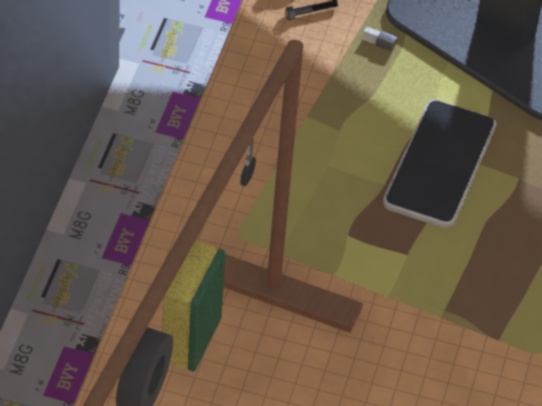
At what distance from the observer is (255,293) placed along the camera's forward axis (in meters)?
2.157

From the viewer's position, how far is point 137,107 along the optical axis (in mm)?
3158

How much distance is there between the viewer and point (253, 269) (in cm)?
217.1

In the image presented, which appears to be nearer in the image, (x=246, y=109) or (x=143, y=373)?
(x=143, y=373)

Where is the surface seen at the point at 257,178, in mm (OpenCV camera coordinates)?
(-13, -22, 2254)

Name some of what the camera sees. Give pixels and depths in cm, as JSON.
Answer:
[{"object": "phone", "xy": [439, 163], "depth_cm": 226.7}, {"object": "sponge", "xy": [195, 304], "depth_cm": 177.6}]

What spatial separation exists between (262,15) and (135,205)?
0.712 metres

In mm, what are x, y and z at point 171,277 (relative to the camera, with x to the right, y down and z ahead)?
(-72, 54, 1764)

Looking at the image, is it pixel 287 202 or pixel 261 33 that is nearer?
pixel 287 202

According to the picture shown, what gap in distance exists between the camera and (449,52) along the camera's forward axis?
2355mm

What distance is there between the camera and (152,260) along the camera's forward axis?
2.186m

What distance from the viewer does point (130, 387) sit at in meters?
1.736

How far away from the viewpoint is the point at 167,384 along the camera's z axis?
6.894 ft

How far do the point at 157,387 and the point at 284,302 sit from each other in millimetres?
389

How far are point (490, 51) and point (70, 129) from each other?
0.804 meters

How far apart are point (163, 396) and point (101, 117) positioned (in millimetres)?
1094

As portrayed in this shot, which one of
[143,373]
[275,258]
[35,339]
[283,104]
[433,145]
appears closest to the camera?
[143,373]

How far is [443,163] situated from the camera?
2267mm
